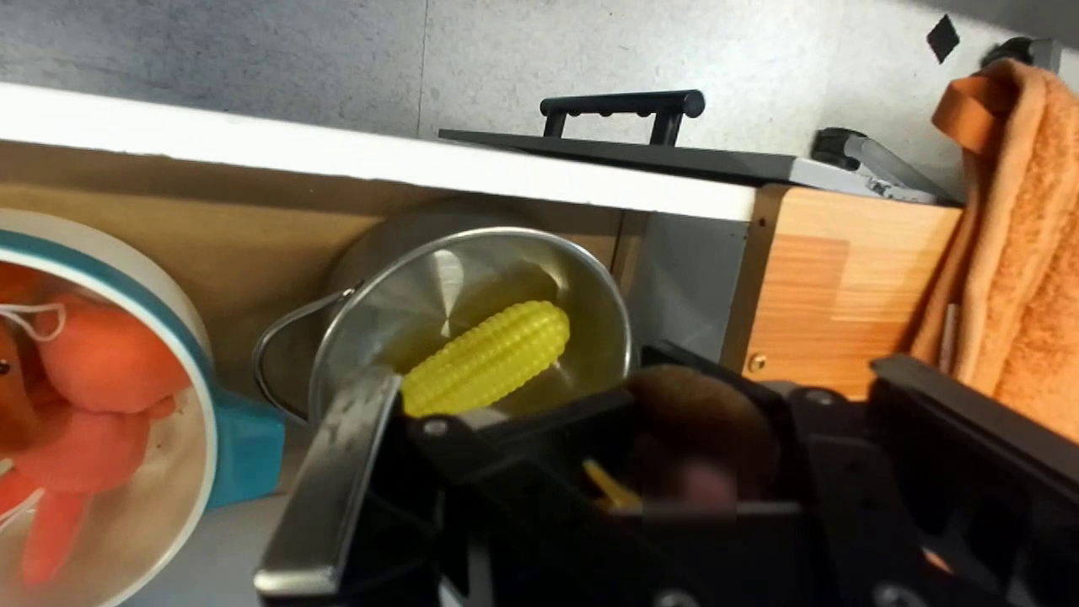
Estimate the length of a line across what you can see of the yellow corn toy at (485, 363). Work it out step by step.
Physical size ≈ 3.2 cm
Edge pixels: (466, 331), (505, 397)
Apparent size = √((505 - 466)² + (397 - 331)²) = 77 px
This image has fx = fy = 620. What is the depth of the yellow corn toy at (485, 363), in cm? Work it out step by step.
Distance = focal length × physical size / apparent size = 620 × 3.2 / 77 = 25.8 cm
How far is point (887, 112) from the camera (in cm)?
100.7
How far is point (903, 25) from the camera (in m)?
0.963
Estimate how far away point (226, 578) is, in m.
0.213
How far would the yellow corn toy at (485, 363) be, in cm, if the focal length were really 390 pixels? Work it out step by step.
Distance = focal length × physical size / apparent size = 390 × 3.2 / 77 = 16.2 cm
